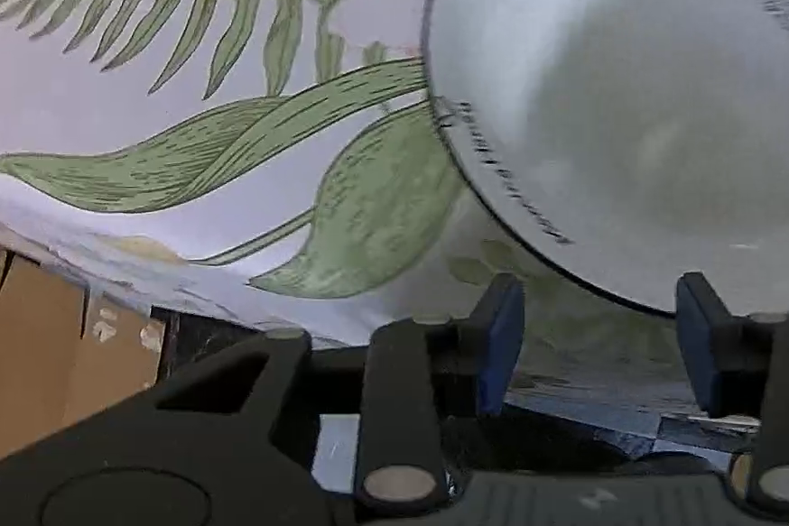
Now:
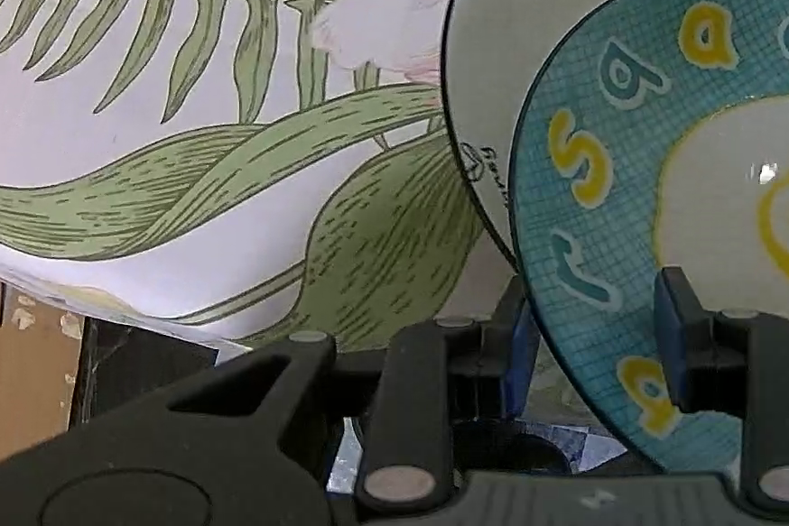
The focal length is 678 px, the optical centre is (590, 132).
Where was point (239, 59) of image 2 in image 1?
[269, 45]
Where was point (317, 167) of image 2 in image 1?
[330, 130]
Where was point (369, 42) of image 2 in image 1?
[378, 26]
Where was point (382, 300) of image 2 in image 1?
[379, 240]
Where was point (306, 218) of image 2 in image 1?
[319, 171]
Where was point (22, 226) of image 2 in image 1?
[83, 186]
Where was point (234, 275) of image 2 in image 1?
[257, 221]
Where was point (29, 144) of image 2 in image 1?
[93, 122]
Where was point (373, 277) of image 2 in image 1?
[373, 220]
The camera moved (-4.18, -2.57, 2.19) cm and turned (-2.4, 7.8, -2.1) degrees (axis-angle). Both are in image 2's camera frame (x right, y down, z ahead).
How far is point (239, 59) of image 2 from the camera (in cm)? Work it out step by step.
Same point in image 1: (269, 45)
Lens distortion: too large to triangulate
Estimated depth ≈ 20.7 cm
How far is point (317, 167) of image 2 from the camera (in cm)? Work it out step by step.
Same point in image 1: (330, 130)
Lens distortion: too large to triangulate
Estimated depth ≈ 20.2 cm
